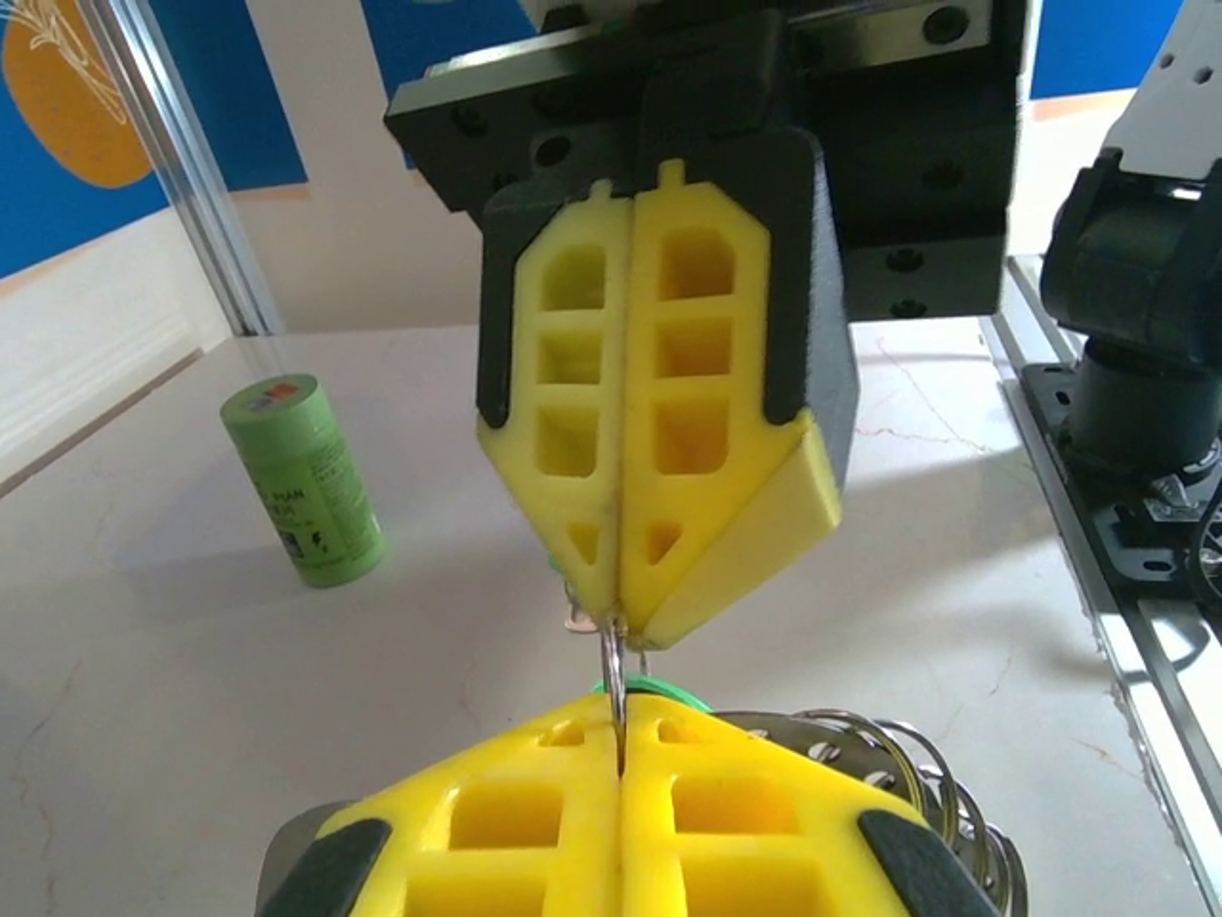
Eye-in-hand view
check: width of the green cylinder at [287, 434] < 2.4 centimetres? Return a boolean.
False
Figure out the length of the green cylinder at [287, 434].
It comes to about 11.4 centimetres.
